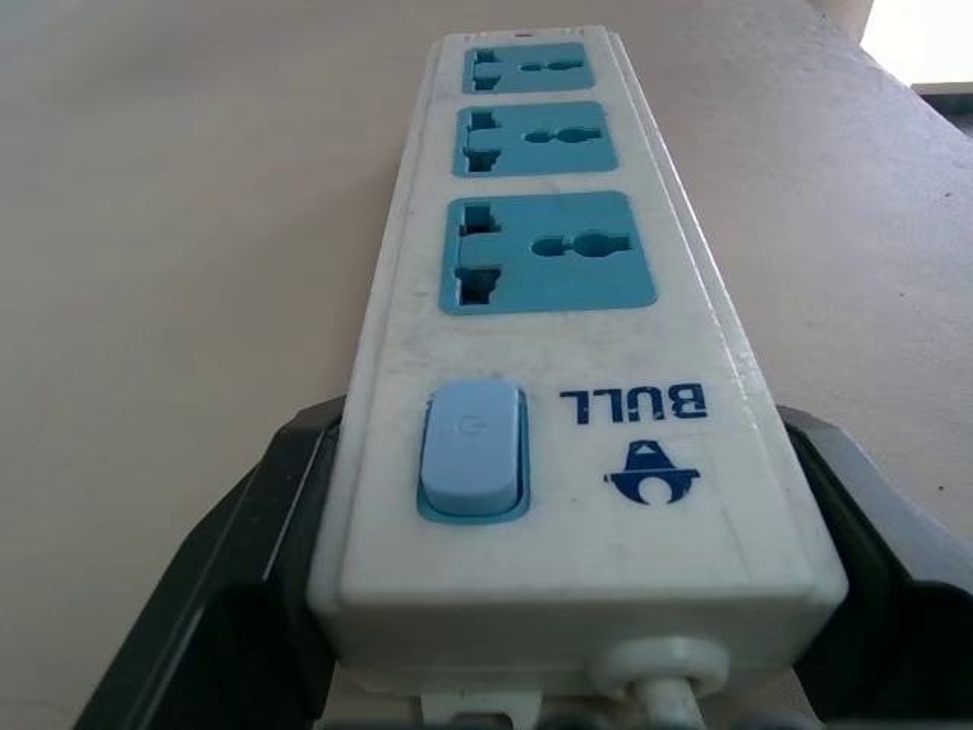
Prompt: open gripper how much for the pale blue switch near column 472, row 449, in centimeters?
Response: It's about 1.1 centimeters across.

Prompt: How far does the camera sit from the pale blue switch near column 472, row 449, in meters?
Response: 0.067 meters.

